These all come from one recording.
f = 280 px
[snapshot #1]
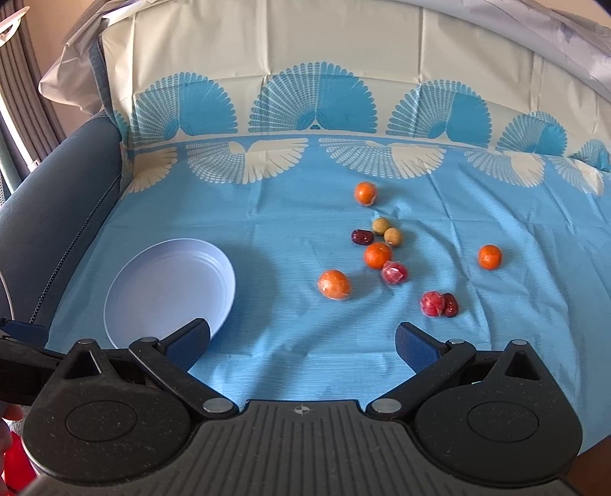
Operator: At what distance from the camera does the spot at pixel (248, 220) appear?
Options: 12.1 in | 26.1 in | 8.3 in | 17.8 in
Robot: 17.8 in
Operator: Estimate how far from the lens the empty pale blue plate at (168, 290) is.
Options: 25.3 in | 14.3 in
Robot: 14.3 in
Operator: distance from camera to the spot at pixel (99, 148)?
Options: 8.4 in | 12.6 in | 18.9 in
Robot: 18.9 in
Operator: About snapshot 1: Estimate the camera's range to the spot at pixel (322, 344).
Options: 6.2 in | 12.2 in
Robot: 12.2 in
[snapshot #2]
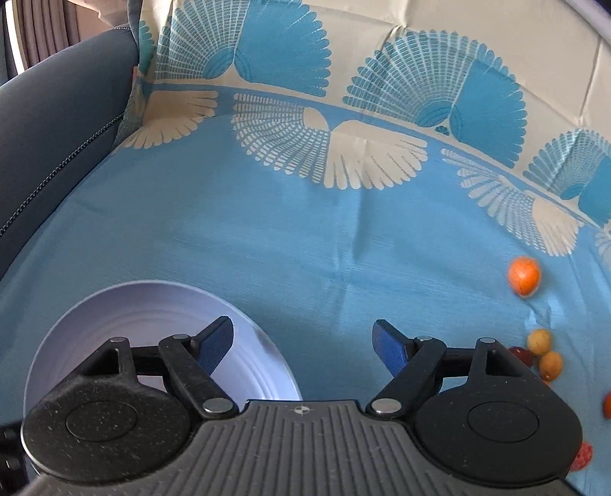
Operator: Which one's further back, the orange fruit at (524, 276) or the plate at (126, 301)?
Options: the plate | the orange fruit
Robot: the orange fruit
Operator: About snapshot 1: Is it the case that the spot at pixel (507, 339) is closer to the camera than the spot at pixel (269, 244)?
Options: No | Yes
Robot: Yes
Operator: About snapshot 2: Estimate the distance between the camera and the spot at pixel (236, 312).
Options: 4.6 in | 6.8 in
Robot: 6.8 in
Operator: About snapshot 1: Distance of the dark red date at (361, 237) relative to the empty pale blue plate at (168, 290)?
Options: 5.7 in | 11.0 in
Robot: 11.0 in
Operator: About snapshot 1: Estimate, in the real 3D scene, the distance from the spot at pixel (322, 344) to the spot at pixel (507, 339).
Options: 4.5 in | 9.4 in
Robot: 9.4 in
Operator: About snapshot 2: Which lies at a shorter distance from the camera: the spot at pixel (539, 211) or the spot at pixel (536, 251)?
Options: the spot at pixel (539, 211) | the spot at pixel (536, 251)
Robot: the spot at pixel (536, 251)
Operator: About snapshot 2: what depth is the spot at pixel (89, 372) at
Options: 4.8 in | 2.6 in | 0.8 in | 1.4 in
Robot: 2.6 in
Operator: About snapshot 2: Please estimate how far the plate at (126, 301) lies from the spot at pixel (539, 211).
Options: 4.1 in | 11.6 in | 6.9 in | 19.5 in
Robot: 19.5 in
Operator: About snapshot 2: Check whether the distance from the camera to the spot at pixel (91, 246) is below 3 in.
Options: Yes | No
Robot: No
